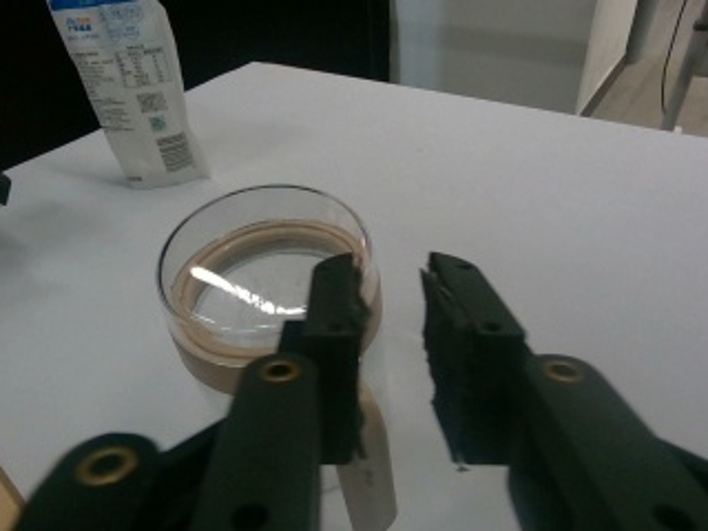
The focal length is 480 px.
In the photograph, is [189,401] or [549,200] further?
[549,200]

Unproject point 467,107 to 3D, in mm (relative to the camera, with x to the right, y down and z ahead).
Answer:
(118, -164, 498)

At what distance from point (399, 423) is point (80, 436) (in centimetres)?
16.2

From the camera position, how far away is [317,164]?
17.08 inches

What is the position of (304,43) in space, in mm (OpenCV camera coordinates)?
(-138, -617, 1328)

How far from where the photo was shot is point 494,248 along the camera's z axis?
0.324 metres

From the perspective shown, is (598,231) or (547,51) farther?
(547,51)

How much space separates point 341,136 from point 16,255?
29.6 cm

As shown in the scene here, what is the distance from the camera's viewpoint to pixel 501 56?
1659 mm

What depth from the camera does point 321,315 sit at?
0.085 m

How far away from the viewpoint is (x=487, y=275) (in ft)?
0.999

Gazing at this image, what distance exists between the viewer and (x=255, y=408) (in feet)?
0.208

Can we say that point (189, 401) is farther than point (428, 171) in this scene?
No

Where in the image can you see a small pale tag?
[368, 465]

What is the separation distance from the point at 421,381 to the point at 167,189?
0.296m

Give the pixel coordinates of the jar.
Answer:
(259,275)

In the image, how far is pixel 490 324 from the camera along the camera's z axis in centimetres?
7.9

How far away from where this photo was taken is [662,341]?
0.254 meters

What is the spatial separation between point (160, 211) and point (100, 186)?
87 mm
